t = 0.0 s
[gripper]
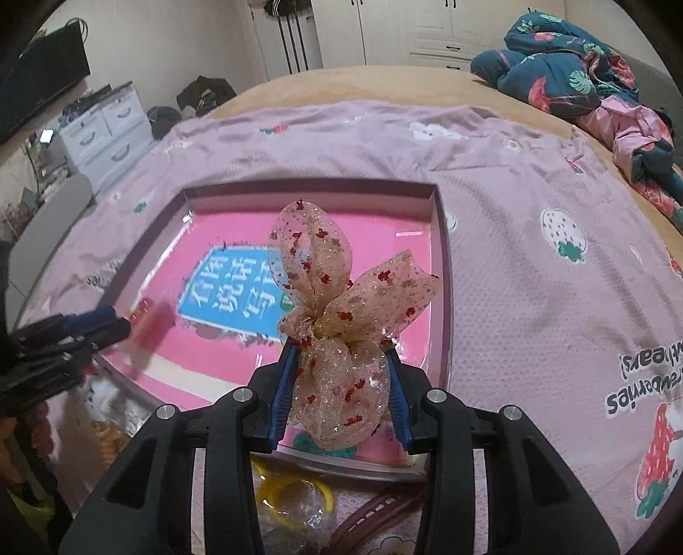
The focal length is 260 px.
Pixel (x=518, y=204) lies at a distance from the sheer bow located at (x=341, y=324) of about 9.6 inches.
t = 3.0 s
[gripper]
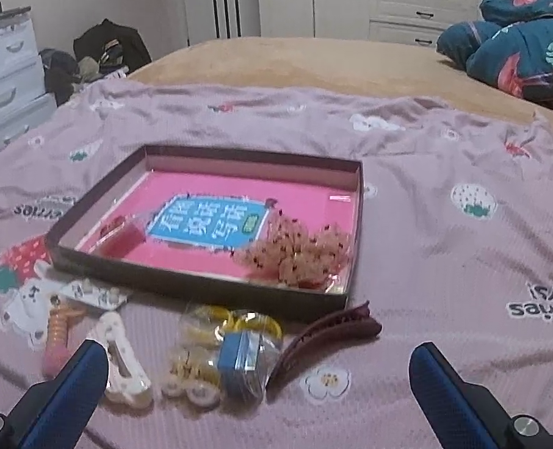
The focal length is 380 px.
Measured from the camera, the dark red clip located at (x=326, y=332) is 10.5 inches away.
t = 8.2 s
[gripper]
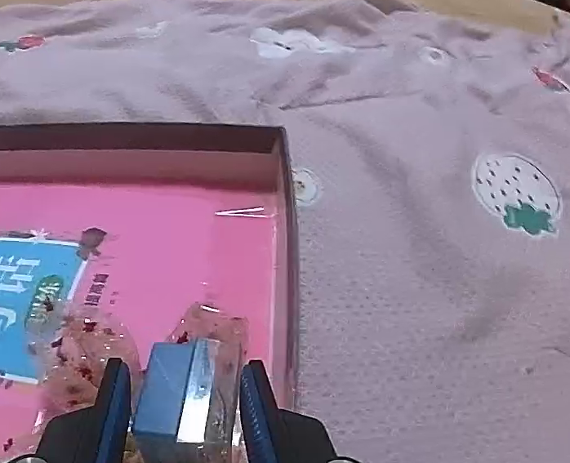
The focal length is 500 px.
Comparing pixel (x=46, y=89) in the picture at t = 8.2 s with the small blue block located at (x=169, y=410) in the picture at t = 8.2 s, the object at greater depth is pixel (x=46, y=89) in the picture at t = 8.2 s.
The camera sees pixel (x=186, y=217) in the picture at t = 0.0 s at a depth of 11.6 inches.
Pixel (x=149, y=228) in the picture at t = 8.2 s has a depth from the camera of 10.3 inches.
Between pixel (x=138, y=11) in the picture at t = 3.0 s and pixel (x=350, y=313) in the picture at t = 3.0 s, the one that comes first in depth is pixel (x=350, y=313) in the picture at t = 3.0 s.
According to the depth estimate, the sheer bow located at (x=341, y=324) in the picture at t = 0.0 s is 4.0 inches from the camera.
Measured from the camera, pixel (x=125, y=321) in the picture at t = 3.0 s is 11.5 inches away.
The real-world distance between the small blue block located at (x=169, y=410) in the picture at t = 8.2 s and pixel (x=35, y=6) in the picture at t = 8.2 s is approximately 23.9 inches.
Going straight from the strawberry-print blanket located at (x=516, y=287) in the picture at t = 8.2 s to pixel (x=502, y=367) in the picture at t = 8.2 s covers 1.9 inches.
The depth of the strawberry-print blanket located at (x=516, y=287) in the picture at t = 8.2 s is 9.2 inches.
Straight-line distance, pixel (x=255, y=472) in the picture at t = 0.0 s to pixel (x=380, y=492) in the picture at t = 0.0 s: 2.9 inches.
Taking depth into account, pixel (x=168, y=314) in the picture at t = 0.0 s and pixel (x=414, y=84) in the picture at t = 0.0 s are 37.1 inches apart.
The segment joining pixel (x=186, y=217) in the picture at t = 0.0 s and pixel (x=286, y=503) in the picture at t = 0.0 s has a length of 12.9 inches.
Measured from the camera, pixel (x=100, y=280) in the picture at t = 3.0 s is 12.9 inches away.
